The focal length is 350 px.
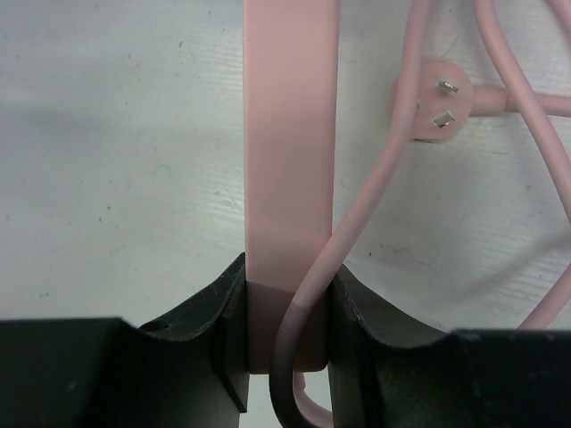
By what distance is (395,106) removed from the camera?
172mm

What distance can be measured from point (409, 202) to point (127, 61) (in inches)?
8.19

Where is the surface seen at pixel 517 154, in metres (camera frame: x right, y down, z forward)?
(0.104, -0.030, 0.160)

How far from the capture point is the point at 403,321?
0.083 m

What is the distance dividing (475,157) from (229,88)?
142 mm

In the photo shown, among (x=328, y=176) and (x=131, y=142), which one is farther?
(x=131, y=142)

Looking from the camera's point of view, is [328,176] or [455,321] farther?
[455,321]

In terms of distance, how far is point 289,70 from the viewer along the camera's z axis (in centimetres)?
9.7

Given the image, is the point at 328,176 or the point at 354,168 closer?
the point at 328,176

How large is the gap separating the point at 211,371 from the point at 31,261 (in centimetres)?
34.3

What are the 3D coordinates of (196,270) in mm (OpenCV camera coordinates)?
(-68, 36, 248)

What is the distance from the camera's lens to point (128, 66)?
0.238 meters

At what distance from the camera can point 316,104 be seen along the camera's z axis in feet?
0.325

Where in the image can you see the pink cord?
(308,292)

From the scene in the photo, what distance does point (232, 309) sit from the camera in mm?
89

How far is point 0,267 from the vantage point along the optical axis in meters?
0.343

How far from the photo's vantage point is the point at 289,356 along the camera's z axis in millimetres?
106

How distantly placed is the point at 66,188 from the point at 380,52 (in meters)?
0.261
